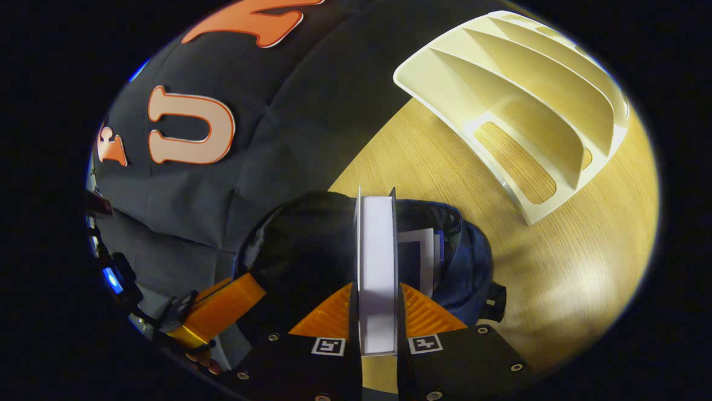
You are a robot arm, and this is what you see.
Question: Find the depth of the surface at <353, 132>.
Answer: Approx. 521 millimetres.

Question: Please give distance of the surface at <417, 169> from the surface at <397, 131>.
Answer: Approx. 160 millimetres.

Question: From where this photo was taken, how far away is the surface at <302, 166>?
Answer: Approx. 563 millimetres.

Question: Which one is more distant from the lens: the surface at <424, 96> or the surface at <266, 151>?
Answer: The surface at <266, 151>.

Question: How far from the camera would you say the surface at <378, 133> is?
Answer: Approx. 542 millimetres.

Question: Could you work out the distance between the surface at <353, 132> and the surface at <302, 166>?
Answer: Approx. 187 millimetres.

